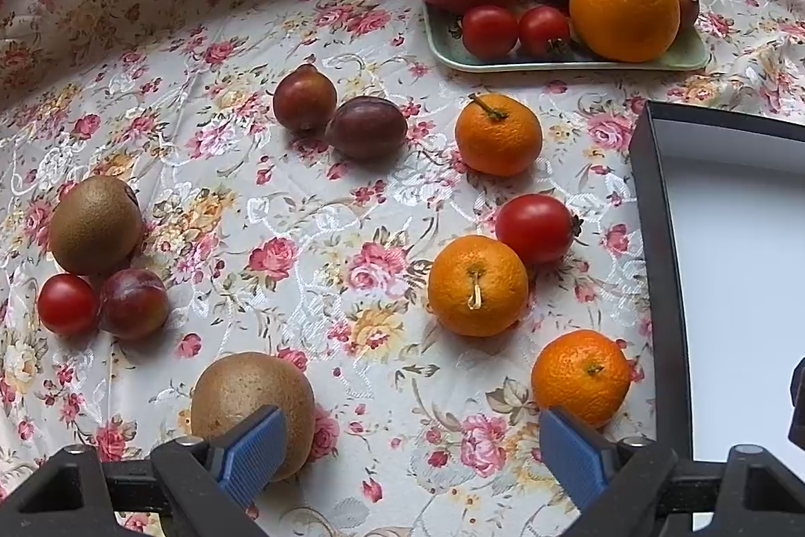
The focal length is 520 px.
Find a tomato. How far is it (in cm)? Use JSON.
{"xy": [535, 225], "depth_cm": 21.6}
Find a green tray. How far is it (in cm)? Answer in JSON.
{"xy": [688, 54], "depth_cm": 28.0}
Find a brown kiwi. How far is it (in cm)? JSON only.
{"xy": [95, 231], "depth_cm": 22.6}
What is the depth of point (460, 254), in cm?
20.9
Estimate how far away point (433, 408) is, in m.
0.22
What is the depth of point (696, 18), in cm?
27.0
